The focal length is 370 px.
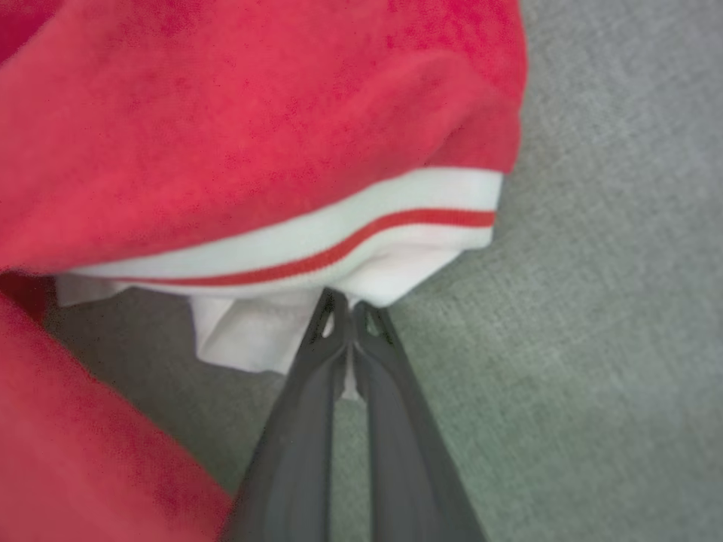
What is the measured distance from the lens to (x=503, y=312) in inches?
3.60

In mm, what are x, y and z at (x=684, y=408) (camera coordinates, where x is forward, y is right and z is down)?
(97, 85, 36)

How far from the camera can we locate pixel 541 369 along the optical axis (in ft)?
0.308

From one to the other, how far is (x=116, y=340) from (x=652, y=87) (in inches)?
5.80

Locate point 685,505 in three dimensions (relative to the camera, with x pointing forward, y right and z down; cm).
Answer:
(10.1, 9.1, 6.6)

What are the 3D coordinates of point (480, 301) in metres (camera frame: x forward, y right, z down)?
(0.091, 0.029, 0.007)

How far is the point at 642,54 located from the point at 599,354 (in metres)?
0.073

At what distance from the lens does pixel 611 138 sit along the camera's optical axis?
87mm

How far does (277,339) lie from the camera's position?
91 millimetres

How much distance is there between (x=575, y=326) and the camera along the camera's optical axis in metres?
0.093

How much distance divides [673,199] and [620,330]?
0.034 m

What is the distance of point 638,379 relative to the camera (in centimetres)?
9.5

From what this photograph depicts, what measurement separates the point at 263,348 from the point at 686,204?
0.110m

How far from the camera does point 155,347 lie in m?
0.093

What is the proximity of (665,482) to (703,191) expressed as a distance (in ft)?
0.255

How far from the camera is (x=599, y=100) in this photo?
3.38 inches

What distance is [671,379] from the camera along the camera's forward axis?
96 millimetres
